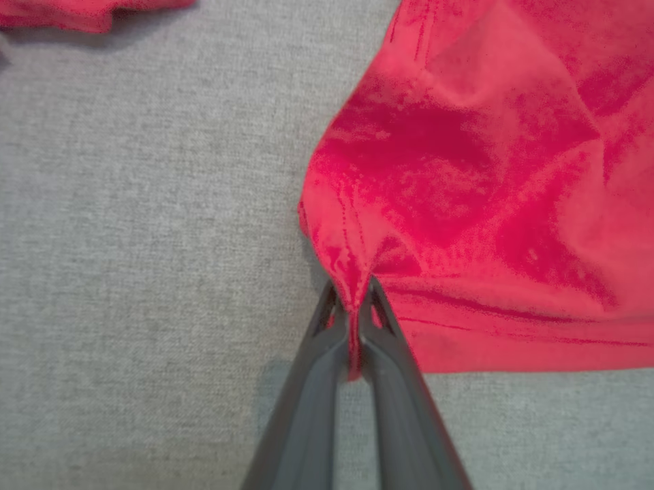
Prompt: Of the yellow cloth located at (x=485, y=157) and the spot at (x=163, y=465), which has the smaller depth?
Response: No yellow cloth in view, so I can't say.

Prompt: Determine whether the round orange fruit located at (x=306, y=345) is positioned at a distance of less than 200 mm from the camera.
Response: I'd need a view that shows the round orange fruit, and this one doesn't.

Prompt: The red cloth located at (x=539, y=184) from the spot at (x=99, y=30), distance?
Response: 177 mm.

